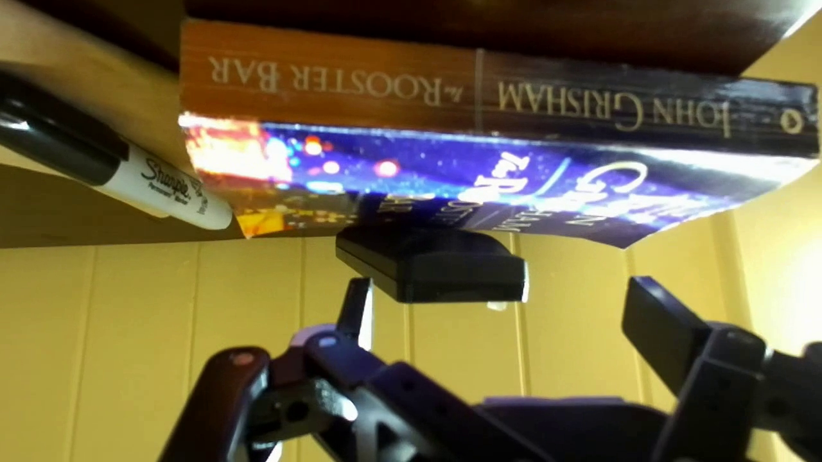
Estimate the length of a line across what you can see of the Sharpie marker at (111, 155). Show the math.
Physical size ~ 2.0 cm
Endpoints: (95, 188), (120, 137)
Apparent size = sqrt((120 - 95)**2 + (188 - 137)**2) = 57 px
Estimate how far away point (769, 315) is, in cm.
36.4
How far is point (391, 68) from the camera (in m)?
0.127
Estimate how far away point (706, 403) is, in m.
0.087
